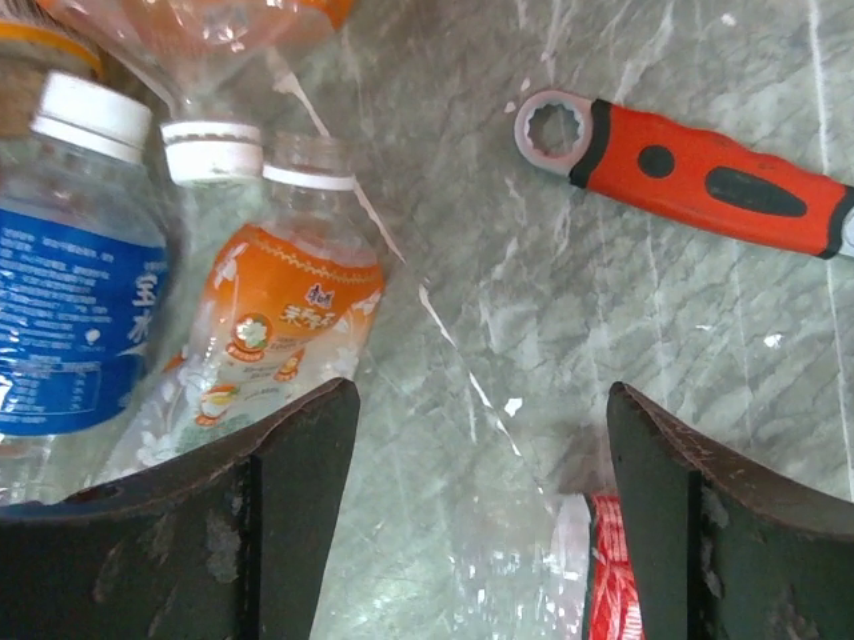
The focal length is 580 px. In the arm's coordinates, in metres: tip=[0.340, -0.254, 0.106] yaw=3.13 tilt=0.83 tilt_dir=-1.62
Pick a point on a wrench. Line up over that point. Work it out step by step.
Wrench: pixel (669, 167)
Going straight down, the gripper lands at: (483, 353)
Error right in the image ≈ 0.071 m
Error up in the image ≈ 0.074 m
Image right, in the arm's axes = (cos(yaw), sin(yaw)) = (cos(3.13), sin(3.13)) = (-1.000, 0.012)
Image up, in the arm's axes = (-sin(yaw), cos(yaw)) = (-0.012, -1.000)
Move = error right × image right + error up × image up = 0.071 × (-1.000, 0.012) + 0.074 × (-0.012, -1.000) = (-0.072, -0.073) m
Goal = tip + move = (0.340, -0.254) + (-0.072, -0.073) = (0.268, -0.327) m
Distance to move = √((-0.072)² + (-0.073)²) = 0.103 m
Lined up already (within 0.02 m)? 0.103 ≥ 0.02, so no
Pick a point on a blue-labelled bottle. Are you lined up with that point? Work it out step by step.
Blue-labelled bottle: pixel (51, 252)
Going straight down, the gripper lands at: (483, 353)
Error right in the image ≈ -0.133 m
Error up in the image ≈ 0.037 m
Image right, in the arm's axes = (cos(yaw), sin(yaw)) = (cos(3.13), sin(3.13)) = (-1.000, 0.012)
Image up, in the arm's axes = (-sin(yaw), cos(yaw)) = (-0.012, -1.000)
Move = error right × image right + error up × image up = -0.133 × (-1.000, 0.012) + 0.037 × (-0.012, -1.000) = (0.133, -0.039) m
Goal = tip + move = (0.340, -0.254) + (0.133, -0.039) = (0.473, -0.293) m
Distance to move = √(0.133² + (-0.039)²) = 0.139 m
Lined up (within 0.02 m)? 0.139 ≥ 0.02, so no
